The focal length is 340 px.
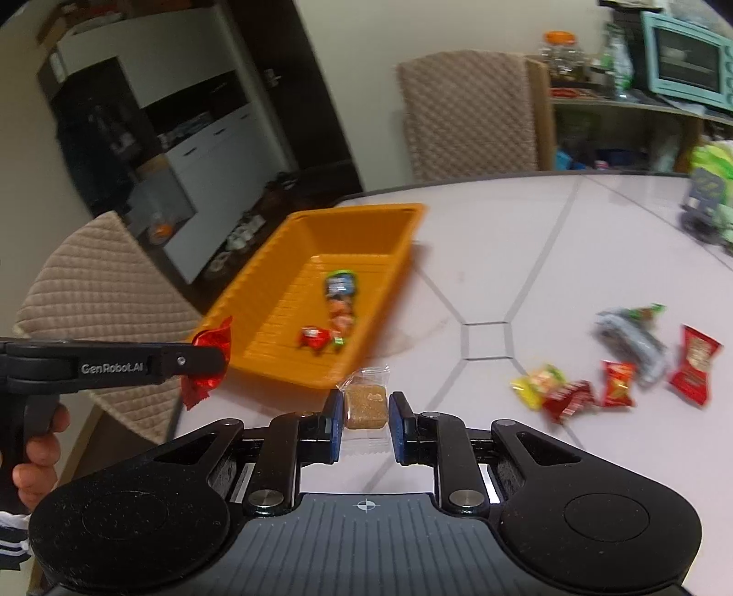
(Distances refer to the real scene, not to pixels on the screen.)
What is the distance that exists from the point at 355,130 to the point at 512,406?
1374 mm

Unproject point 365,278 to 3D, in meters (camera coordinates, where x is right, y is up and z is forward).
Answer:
(-0.001, 0.051, 0.451)

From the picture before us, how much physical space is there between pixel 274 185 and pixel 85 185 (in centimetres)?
166.9

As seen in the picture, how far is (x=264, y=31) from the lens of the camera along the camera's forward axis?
2112mm

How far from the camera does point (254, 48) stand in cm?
224.6

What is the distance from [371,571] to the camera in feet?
0.13

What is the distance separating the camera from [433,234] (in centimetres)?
48.2

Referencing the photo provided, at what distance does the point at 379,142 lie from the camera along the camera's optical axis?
134.0 cm

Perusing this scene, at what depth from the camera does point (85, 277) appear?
2.210 feet

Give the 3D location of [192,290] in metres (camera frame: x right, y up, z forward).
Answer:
(-1.154, 0.174, 2.066)

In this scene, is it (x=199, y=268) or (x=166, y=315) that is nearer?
(x=166, y=315)

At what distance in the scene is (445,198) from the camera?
54.7 centimetres

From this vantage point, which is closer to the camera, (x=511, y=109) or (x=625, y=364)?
(x=625, y=364)

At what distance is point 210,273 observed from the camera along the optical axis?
7.058 feet

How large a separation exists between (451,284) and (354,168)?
2663 millimetres

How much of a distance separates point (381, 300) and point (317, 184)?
2748 mm

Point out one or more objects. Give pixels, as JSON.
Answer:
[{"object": "clear-wrapped brown snack square", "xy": [366, 405]}]
